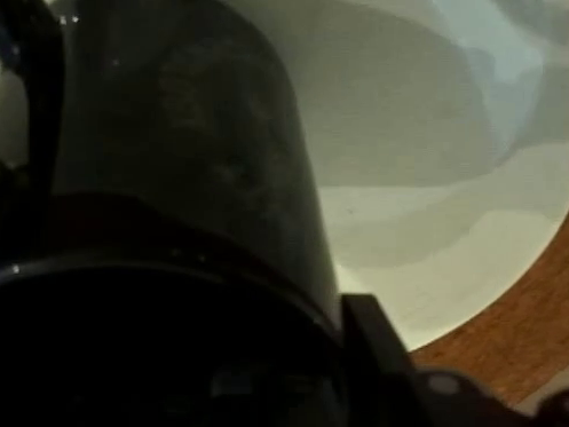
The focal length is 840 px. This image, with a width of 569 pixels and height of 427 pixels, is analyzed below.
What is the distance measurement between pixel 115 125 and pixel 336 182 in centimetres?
11.4

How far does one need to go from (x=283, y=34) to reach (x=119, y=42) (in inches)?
2.16

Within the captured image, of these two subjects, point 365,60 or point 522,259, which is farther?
point 522,259

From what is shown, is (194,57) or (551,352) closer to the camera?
(194,57)

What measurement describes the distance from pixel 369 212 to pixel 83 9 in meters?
0.11

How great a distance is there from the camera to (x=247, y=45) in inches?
7.72

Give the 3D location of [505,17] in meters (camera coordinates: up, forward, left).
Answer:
(0.044, 0.203, -0.049)

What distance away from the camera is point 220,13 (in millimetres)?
201

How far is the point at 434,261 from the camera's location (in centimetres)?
26.6

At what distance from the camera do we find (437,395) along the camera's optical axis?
128mm

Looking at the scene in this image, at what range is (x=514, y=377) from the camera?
1.141 feet

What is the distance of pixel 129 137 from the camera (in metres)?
0.15

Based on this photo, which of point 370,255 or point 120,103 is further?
point 370,255

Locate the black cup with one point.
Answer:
(182, 119)

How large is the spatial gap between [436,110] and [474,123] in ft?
0.03

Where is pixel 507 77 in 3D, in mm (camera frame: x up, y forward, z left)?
(33, 216, -53)

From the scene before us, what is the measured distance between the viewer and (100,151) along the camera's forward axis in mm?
145

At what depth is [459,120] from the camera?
0.23 meters
